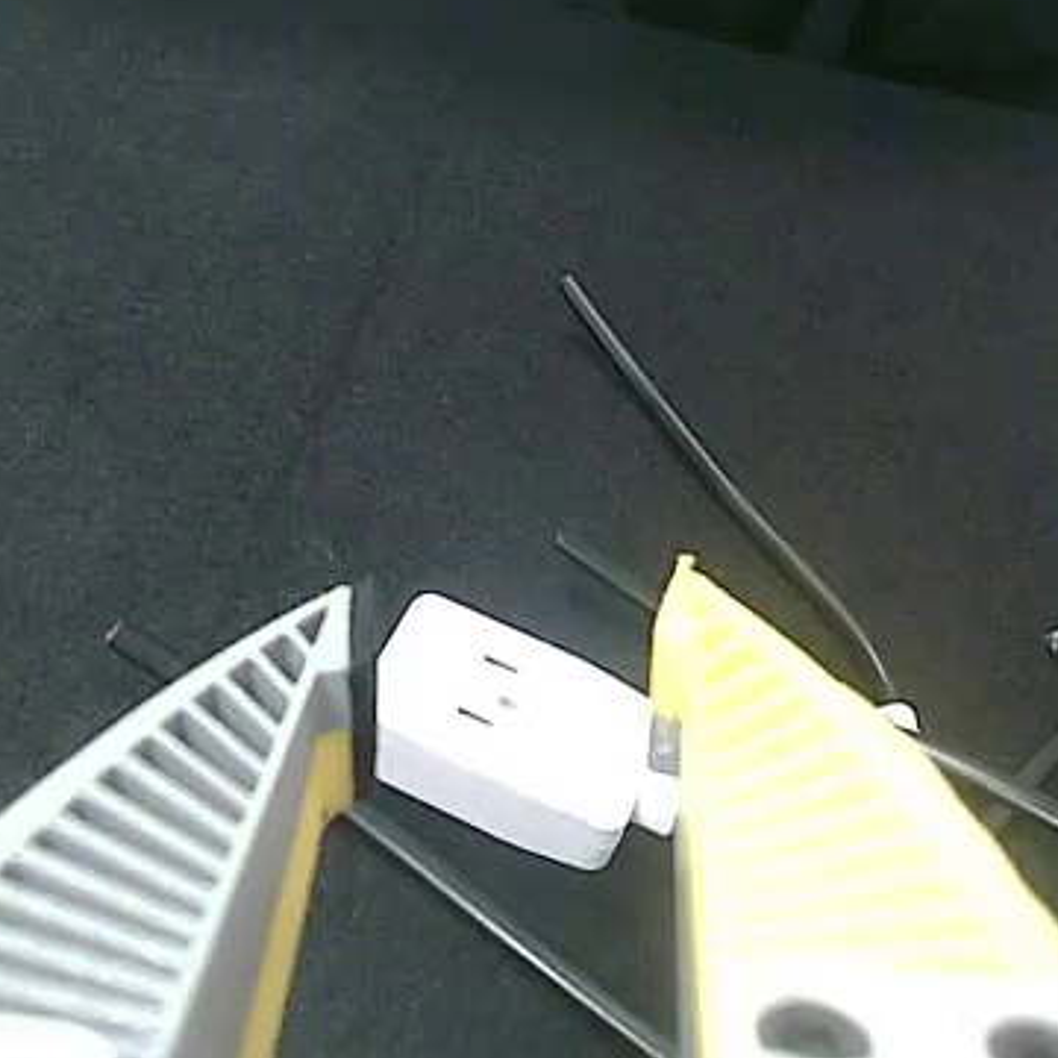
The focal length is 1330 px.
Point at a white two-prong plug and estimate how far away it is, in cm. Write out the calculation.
Pixel: (506, 730)
Opposite edges: (484, 831), (567, 653)
Apparent size = √((567 − 484)² + (831 − 653)²) = 196 px
Physical size ≈ 3.3 cm
Distance from the camera = focal length × physical size / apparent size = 1330 × 3.3 / 196 = 22.4 cm
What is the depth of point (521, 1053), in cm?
20.6
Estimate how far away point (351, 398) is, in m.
0.30
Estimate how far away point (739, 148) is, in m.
0.39
